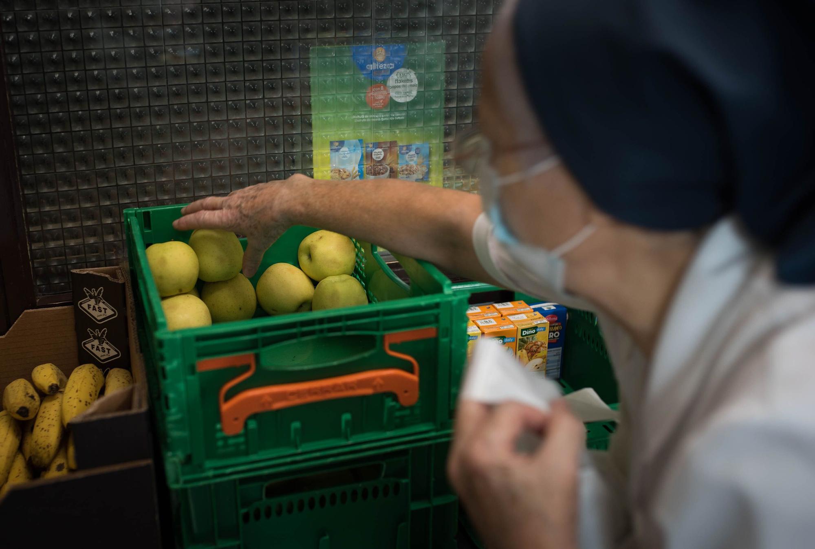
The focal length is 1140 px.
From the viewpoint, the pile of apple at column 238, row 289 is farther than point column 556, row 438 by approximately 49 cm.
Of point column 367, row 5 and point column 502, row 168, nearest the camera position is point column 502, row 168.
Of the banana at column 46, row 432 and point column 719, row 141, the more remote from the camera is the banana at column 46, row 432.
